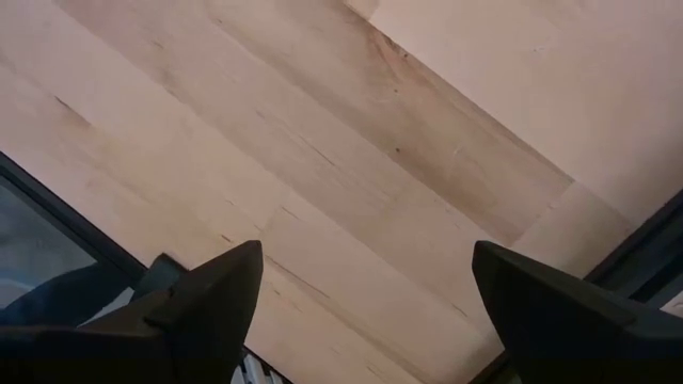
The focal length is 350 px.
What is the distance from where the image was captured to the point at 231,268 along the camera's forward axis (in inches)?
3.28

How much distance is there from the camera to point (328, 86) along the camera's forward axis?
178mm

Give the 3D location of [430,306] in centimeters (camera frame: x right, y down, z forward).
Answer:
(5.1, 6.2, 19.1)

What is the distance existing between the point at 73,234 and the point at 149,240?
0.057 m

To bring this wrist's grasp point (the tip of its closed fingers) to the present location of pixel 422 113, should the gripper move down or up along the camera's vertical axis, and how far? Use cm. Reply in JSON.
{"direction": "up", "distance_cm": 5.8}

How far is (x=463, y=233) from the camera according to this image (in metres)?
0.180

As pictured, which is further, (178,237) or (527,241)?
(178,237)

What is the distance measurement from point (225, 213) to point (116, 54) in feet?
0.358

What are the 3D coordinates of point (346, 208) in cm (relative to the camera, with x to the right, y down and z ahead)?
(0.4, 0.8, 18.9)

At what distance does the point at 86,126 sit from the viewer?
20.9 cm

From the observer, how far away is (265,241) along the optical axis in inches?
7.97

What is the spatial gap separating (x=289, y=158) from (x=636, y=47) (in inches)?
6.59

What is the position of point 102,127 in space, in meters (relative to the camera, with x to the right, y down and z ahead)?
(-0.142, -0.040, 0.207)

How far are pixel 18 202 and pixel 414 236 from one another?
25.7 centimetres

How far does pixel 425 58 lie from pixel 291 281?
0.461ft

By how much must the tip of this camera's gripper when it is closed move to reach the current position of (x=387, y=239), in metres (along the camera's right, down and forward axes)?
(0.016, 0.006, 0.079)

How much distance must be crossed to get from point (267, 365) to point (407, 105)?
180 millimetres

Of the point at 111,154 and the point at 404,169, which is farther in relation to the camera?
the point at 111,154

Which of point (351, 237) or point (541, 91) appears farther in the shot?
point (351, 237)

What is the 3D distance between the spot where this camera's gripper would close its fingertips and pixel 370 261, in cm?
8.6

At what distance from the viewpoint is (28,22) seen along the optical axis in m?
0.202

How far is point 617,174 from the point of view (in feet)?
0.528

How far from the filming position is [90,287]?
0.232m

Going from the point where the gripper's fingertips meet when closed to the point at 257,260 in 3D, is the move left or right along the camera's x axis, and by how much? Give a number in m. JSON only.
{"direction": "left", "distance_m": 0.034}

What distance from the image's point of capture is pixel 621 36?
0.493 ft
